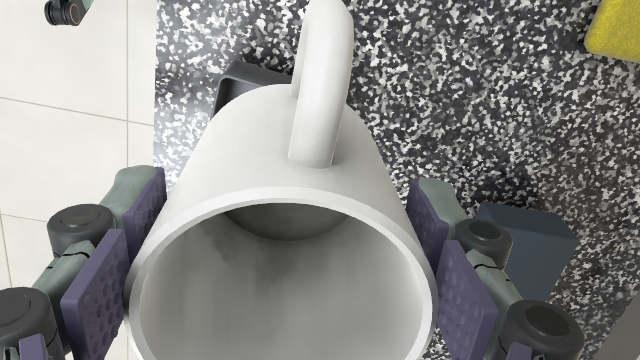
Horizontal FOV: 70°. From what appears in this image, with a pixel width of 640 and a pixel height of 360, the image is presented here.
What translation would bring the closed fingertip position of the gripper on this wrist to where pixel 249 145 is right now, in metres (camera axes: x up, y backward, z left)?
(0.022, 0.017, 0.009)

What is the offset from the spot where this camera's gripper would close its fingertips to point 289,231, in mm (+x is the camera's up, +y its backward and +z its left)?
(-10, -66, 4)

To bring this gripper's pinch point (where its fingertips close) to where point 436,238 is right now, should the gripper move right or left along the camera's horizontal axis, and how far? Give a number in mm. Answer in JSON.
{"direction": "right", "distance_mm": 41}

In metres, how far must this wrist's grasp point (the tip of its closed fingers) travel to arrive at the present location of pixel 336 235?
0.064

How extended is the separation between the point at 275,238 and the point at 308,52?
0.391 feet

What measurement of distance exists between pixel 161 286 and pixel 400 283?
71 mm

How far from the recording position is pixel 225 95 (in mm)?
466

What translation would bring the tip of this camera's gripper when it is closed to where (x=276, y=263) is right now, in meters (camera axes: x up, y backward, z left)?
(-0.022, -0.054, 0.009)

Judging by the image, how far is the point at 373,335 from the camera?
0.144 metres

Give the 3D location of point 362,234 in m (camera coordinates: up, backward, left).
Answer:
(-0.022, -0.184, -0.017)

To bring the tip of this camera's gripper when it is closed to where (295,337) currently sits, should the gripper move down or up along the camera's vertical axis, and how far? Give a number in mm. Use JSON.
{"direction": "down", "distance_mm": 42}

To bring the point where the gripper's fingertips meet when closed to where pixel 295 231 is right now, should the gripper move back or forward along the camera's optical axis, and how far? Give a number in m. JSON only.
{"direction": "forward", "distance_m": 0.066}

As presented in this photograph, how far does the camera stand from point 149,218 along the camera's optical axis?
0.425 ft

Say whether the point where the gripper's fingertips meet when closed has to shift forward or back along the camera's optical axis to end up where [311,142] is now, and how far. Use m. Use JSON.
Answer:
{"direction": "back", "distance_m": 0.033}

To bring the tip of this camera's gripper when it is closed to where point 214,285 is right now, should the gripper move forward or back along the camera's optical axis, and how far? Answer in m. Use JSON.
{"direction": "forward", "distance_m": 0.025}

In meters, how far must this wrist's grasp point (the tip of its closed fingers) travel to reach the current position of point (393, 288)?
0.040

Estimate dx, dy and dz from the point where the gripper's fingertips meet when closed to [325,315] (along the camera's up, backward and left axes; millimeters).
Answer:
(-36, -26, -12)

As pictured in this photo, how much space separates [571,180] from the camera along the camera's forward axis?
1.696 feet

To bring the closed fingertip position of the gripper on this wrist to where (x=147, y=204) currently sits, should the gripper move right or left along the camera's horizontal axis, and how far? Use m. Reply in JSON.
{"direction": "left", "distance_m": 0.038}
